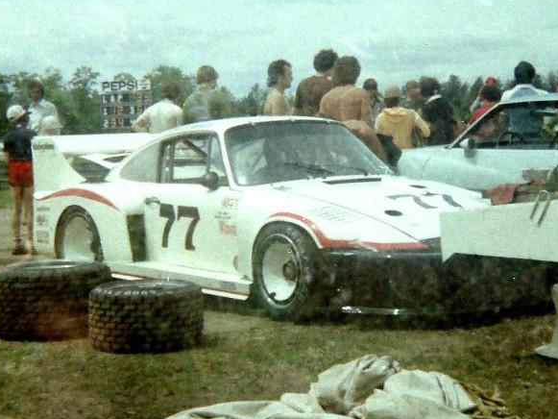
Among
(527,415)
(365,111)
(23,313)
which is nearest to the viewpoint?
(527,415)

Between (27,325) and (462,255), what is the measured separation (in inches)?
113

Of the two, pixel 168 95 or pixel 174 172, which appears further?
pixel 168 95

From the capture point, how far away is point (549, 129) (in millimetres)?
9899

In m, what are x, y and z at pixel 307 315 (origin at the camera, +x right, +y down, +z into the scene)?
(0.20, 0.74, 7.54)

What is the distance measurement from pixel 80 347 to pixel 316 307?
1589 millimetres

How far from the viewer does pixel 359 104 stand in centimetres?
1040

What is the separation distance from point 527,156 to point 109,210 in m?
3.79

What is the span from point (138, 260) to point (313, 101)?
334cm

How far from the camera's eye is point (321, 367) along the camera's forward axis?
5.93 metres

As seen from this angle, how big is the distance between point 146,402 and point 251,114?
7.31 m

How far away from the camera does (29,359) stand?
21.2ft

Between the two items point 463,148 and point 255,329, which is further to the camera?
point 463,148

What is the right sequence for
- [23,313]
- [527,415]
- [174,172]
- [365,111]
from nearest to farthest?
[527,415]
[23,313]
[174,172]
[365,111]

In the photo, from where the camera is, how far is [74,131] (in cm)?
2282

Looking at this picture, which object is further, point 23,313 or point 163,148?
point 163,148

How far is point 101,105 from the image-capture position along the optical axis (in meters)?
15.3

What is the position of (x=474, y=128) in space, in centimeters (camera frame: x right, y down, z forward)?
(191, -79, 1066)

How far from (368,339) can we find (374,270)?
0.50m

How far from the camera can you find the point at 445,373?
575 centimetres

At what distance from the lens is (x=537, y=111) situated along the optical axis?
10.1 meters

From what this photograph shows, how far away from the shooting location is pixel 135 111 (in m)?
13.2

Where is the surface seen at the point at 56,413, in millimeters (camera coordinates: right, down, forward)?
(-1063, 974, 5096)
